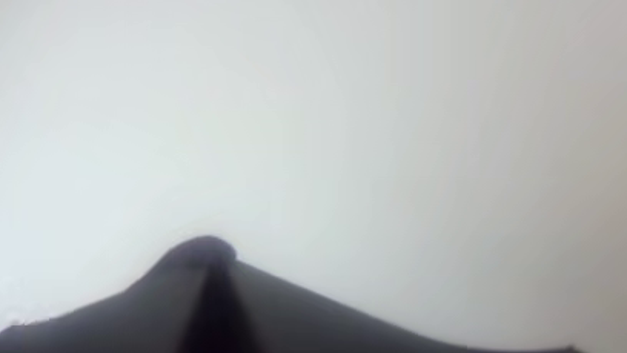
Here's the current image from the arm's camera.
Operator: I want to know how far the spot at pixel 34,244 is from the spot at pixel 441,234.
[A] 916 mm
[B] 624 mm
Robot: A
Operator: I want to know how far the spot at pixel 257,244 is from the spot at pixel 487,263.
[A] 745 mm
[B] 187 mm
[C] 373 mm
[D] 93 mm
Robot: C
Operator: I want to know how far the spot at pixel 457,168 is from the spot at pixel 312,100.
[A] 246 mm
[B] 529 mm
[C] 114 mm
Robot: A
Operator: Please verify whether the lens is less than 520 mm from the spot at pixel 441,234.
[A] Yes
[B] No
Robot: B
Operator: What distance is the spot at pixel 34,244 from the camera at?
[A] 1114 mm
[B] 2294 mm
Robot: A
Operator: From where the camera is, is the spot at pixel 401,20 the more distant one compared to the spot at pixel 257,244?
[A] No
[B] Yes
Robot: A
Operator: What's the depth to the spot at pixel 487,263?
[A] 1130 mm
[B] 460 mm
[C] 1772 mm
[D] 721 mm
Robot: D
Operator: Guess how far the spot at pixel 312,100 is from the lens.
[A] 815 mm
[B] 392 mm
[C] 189 mm
Robot: A
